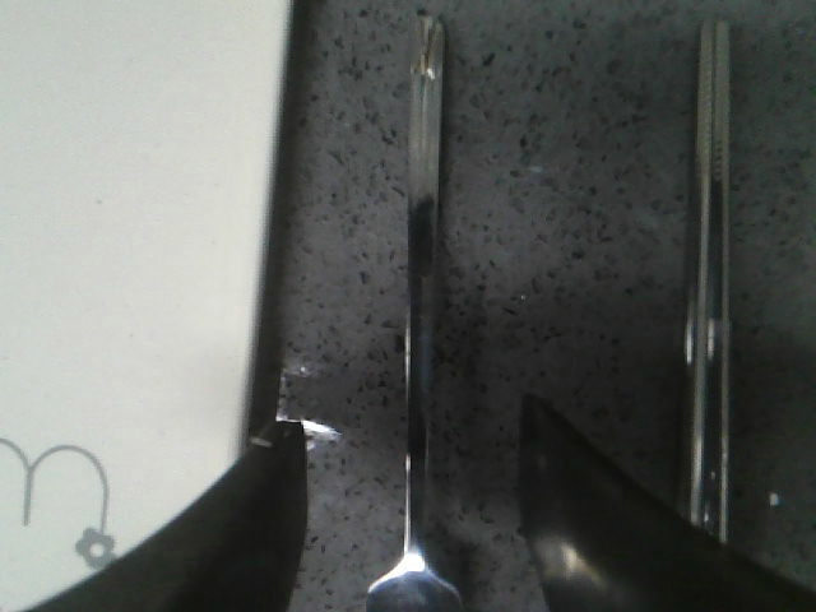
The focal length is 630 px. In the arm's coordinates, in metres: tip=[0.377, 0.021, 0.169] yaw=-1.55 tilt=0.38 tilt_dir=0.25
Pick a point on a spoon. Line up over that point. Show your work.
Spoon: pixel (412, 587)
Going straight down, the gripper lands at: (436, 412)
Offset right in the picture ≈ -0.007 m
Offset up in the picture ≈ -0.046 m
Picture right, in the arm's axes = (cos(yaw), sin(yaw)) = (cos(-1.55), sin(-1.55)) = (0.021, -1.000)
Picture up, in the arm's axes = (-sin(yaw), cos(yaw)) = (1.000, 0.021)
Move = offset right × picture right + offset up × picture up = -0.007 × (0.021, -1.000) + (-0.046) × (1.000, 0.021) = (-0.046, 0.006) m
New position = tip + move = (0.377, 0.021) + (-0.046, 0.006) = (0.331, 0.027) m
Length of the move = √((-0.046)² + 0.006²) = 0.046 m
Lined up already (within 0.02 m)? 0.046 ≥ 0.02, so no
